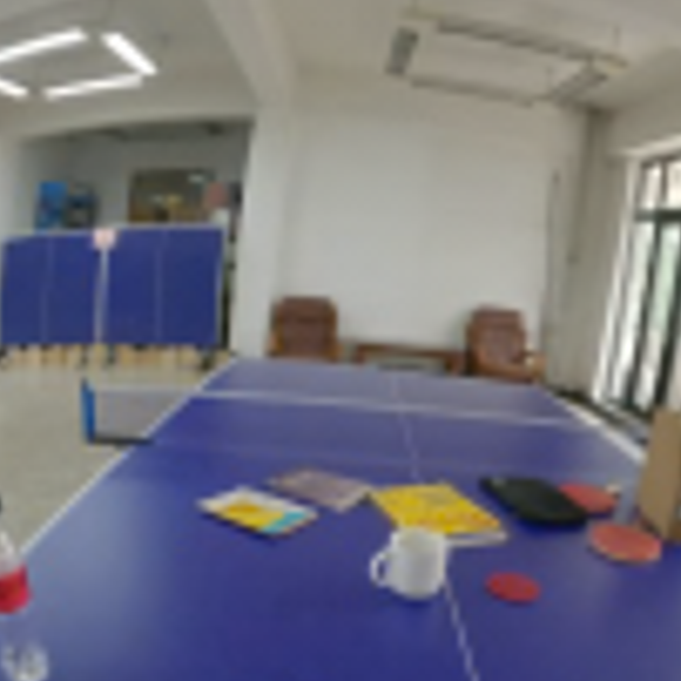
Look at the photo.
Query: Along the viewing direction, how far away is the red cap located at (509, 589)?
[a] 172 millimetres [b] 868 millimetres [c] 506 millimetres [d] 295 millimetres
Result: b
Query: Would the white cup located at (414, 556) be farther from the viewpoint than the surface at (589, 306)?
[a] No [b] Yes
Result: a
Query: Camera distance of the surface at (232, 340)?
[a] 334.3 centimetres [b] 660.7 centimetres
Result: b
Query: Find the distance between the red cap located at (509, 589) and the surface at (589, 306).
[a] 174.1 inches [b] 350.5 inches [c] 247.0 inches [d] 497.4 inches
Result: c
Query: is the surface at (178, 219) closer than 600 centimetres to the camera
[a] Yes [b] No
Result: b
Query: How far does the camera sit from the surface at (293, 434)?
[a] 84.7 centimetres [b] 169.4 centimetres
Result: b
